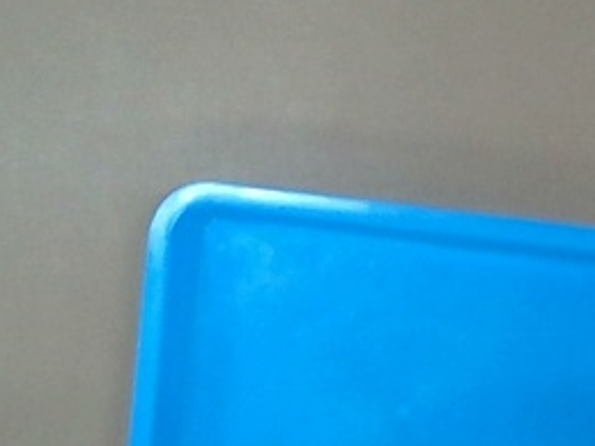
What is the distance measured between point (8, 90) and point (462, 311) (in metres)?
0.325

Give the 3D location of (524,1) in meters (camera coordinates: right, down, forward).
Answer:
(0.142, -0.138, 0.543)

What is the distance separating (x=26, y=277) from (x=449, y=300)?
0.903 ft

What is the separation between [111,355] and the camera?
60.5 centimetres

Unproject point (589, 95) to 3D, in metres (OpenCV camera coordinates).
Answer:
(0.181, -0.080, 0.536)

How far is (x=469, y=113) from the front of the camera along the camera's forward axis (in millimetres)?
552

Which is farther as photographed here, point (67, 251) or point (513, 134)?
point (67, 251)

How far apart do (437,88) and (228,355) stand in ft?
0.710

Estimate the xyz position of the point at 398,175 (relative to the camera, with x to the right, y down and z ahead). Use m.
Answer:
(0.065, -0.030, 0.563)

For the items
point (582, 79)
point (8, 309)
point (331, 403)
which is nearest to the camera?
point (582, 79)

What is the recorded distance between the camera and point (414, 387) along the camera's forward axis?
562 mm

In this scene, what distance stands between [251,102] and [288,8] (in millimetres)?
64

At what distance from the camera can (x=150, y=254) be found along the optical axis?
57.1 centimetres

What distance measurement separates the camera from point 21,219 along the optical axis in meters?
0.615

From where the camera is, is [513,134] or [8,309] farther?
[8,309]

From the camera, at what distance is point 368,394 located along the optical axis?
1.864 feet

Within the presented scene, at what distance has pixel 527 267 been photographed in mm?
545

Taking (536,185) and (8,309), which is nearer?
(536,185)

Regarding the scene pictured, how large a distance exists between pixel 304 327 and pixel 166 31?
0.682 ft

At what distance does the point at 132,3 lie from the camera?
596mm

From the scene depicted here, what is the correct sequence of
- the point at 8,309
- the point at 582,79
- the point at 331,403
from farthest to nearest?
the point at 8,309 → the point at 331,403 → the point at 582,79

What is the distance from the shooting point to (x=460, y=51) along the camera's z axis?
1.812 ft

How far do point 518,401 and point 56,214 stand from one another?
0.320 metres
